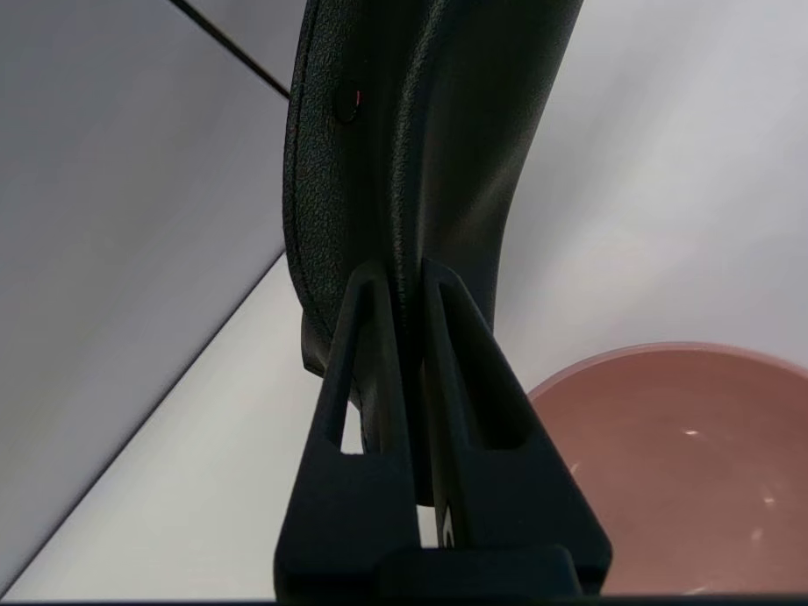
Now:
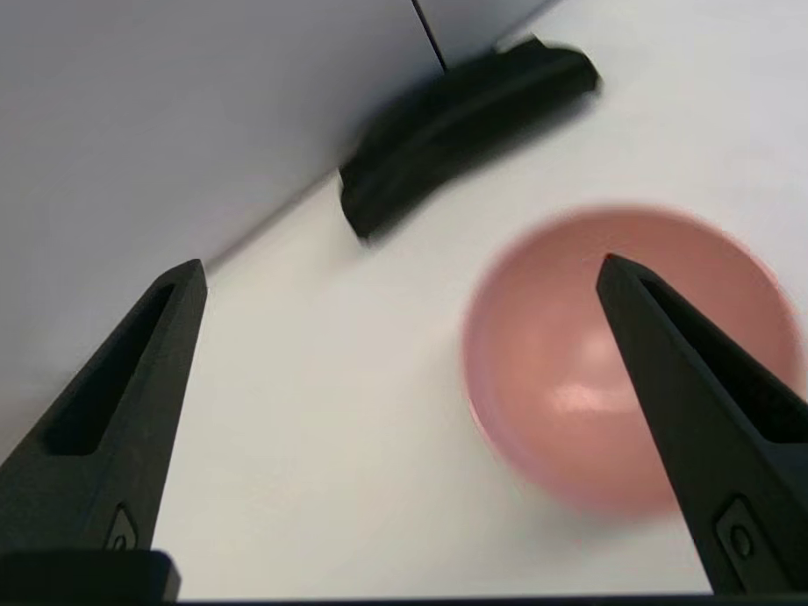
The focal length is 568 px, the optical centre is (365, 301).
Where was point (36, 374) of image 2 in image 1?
out of view
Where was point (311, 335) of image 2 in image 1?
[257, 512]
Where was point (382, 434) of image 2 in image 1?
out of view
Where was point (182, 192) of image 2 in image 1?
[35, 393]
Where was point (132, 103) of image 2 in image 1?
out of view
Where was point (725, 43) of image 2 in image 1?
[686, 46]
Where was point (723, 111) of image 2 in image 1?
[706, 137]
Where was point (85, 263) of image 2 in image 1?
out of view
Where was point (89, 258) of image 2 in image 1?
out of view
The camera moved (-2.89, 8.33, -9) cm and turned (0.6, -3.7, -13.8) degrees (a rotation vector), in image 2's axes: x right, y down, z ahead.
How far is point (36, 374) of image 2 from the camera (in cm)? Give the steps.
Match in image 1: out of view, so can't triangulate
Estimated depth ~ 45.6 cm
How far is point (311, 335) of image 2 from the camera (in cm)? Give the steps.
Match in image 1: (257, 512)
Lens distortion: small
Without the rotation = (257, 512) rotated by (-0.6, 3.7, 13.8) degrees = (247, 489)
Parallax in y = 489 - 335 = 154 px
Pixels from centre = 489 - 301 = 188 px
Depth = (focal length * move down - pixels from centre * move ahead) / parallax = (568 * 8.33 - 188 * (-9)) / 154 = (4731.44 - (-1692)) / 154 = 6423.44 / 154 = 41.7 cm
